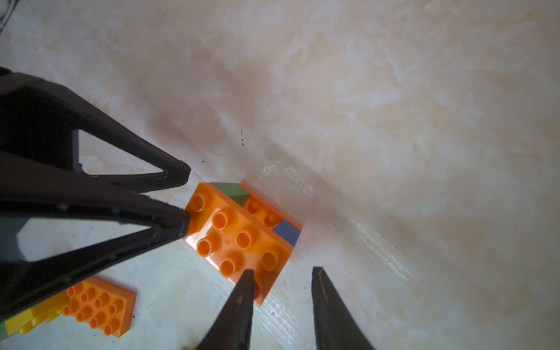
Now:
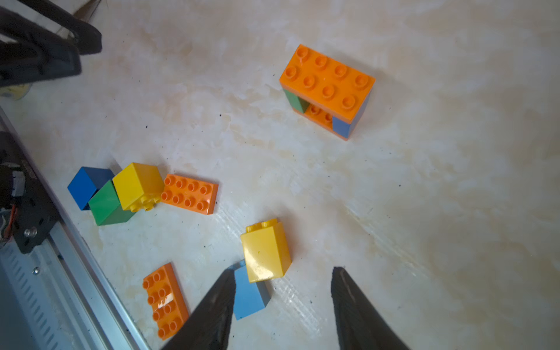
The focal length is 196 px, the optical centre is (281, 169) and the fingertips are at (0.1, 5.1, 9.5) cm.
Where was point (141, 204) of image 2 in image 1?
[32, 326]
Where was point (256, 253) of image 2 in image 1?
out of view
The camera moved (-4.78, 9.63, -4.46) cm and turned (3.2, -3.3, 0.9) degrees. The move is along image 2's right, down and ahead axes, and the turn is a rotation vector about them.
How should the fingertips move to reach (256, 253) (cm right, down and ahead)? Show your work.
Same point in image 1: out of view, so can't triangulate
Estimated depth ≈ 17.1 cm
Right of the camera ≈ -2.2 cm
Down from the camera ≈ 6.9 cm
Offset = (right, down, depth) - fingertips = (-2.2, 6.9, 17.1) - (0.1, 5.1, 9.5) = (-2.3, 1.8, 7.6) cm
Between the fingers? no
